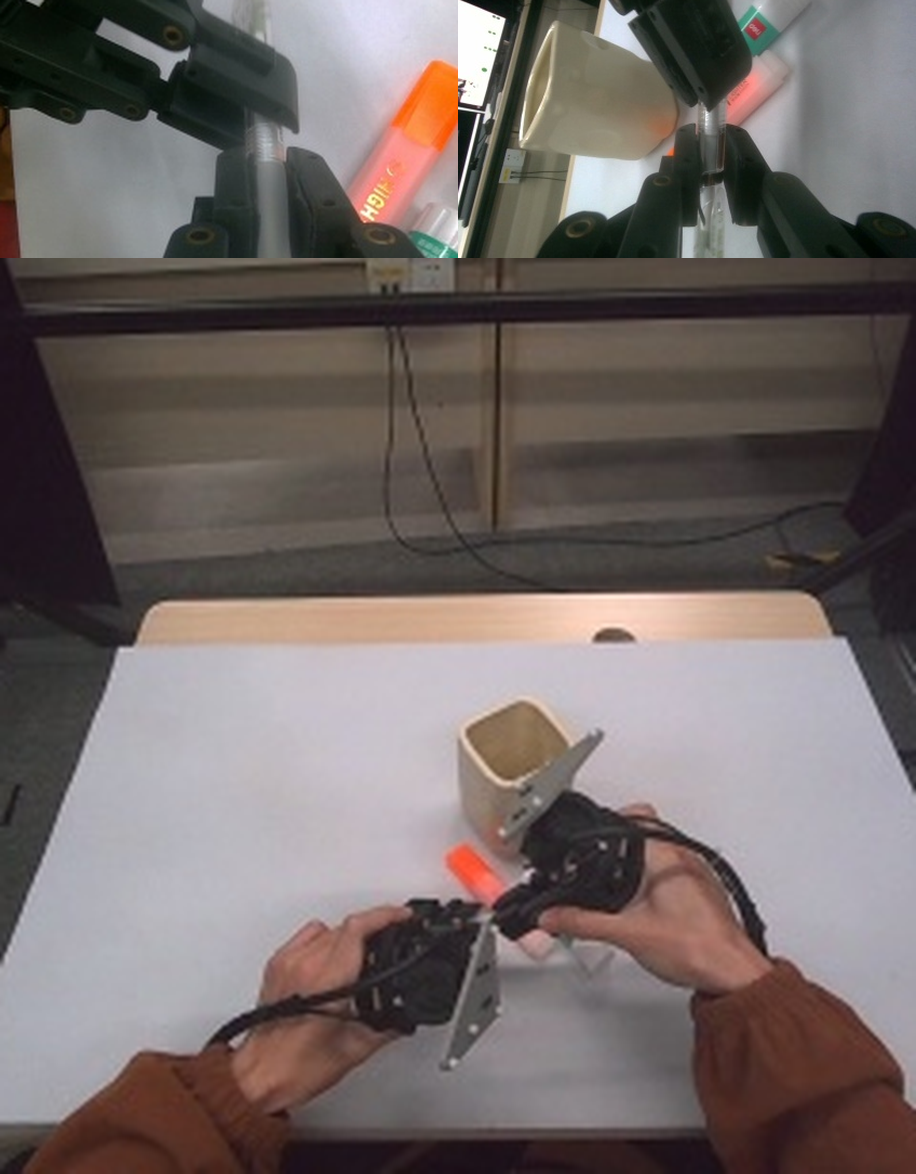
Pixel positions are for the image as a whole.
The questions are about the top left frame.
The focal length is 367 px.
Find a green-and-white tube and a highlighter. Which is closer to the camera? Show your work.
Green-and-white tube: at (450, 238), depth ≈ 13.3 cm
Highlighter: at (408, 147), depth ≈ 15.5 cm
Compare the depths: 13.3 < 15.5
Answer: green-and-white tube
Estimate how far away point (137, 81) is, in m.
0.12
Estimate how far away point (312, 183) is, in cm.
8.3
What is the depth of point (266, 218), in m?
0.09
